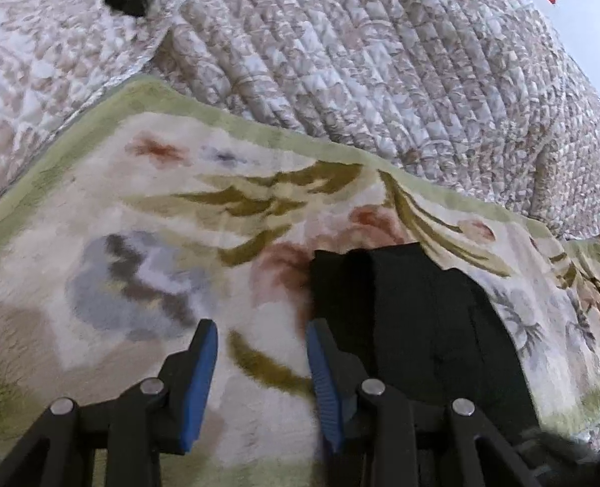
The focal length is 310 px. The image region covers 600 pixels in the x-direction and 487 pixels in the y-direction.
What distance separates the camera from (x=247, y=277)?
0.748 feet

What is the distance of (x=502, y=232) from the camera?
487 millimetres

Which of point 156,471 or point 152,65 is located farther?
point 152,65

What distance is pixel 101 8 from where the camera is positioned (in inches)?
9.40

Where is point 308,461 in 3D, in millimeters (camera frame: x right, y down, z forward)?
(8, 119, 139)

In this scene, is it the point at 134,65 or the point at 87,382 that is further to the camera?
the point at 134,65

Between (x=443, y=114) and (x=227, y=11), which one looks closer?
(x=227, y=11)

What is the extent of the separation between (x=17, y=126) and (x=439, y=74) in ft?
1.953

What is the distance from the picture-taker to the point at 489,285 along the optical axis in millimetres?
349

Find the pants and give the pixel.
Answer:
(415, 313)

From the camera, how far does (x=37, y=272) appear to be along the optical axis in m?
0.140

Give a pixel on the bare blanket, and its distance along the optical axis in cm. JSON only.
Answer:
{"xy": [144, 213], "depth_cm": 21.6}

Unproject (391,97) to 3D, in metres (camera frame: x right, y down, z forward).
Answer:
(0.163, -0.247, 0.473)

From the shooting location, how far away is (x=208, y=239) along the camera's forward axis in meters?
0.232

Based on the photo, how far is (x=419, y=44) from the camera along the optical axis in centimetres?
42.3

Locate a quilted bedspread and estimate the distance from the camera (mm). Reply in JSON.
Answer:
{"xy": [365, 42], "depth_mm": 424}

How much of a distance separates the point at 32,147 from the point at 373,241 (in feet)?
1.104

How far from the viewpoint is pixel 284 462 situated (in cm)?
13.5

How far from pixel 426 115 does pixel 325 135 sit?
192 mm

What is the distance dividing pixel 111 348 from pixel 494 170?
2.367 feet
